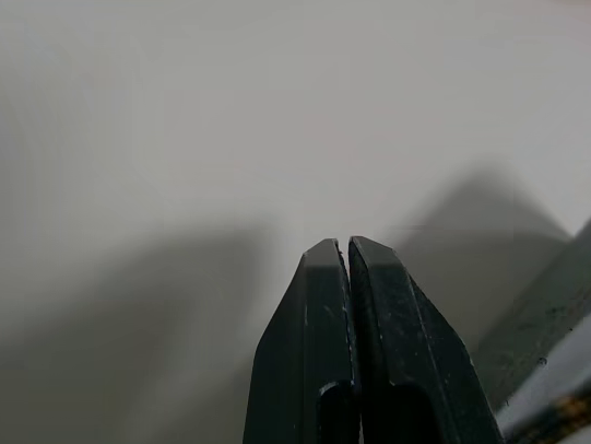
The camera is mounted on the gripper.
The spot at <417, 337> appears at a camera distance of 64 millimetres.
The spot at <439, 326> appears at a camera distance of 68 millimetres.
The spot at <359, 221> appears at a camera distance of 133 millimetres.
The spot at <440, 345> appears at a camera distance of 65 millimetres.
